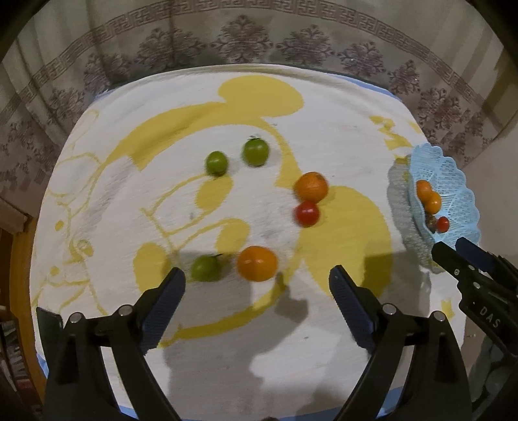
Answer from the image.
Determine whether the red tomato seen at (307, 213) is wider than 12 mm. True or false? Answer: True
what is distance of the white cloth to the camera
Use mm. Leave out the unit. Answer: 175
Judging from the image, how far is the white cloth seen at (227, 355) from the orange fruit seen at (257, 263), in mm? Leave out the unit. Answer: 113
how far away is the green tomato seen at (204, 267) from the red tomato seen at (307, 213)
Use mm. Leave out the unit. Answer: 124
